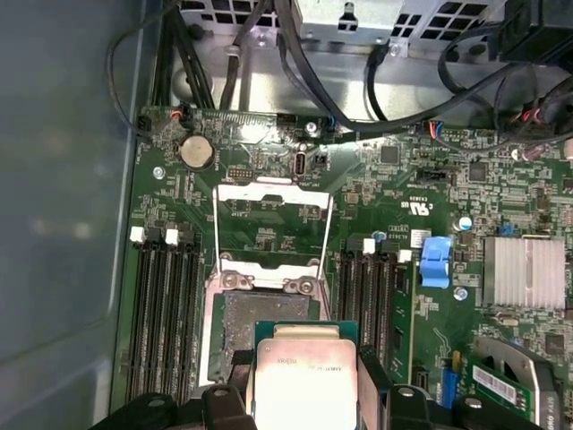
What is the depth value of pixel 62,85 in centimeters? Answer: 14.9 centimetres
Does the camera see pixel 183,195 from a shorter distance than pixel 98,177? Write 1 for yes and 0 for no. Answer: 0
How far away does pixel 28,231 sit from the point where this was shot in centimeters? Answer: 13.6 centimetres
How far from the camera would you say pixel 136,252 is in centimeters? Answer: 21.7 centimetres
Guess how far pixel 82,417 is from the lens. (Unit: centimeters) Answer: 19.2 centimetres
Under 50 centimetres from the camera, pixel 192,305? Write 1 for yes and 0 for no. Answer: 1
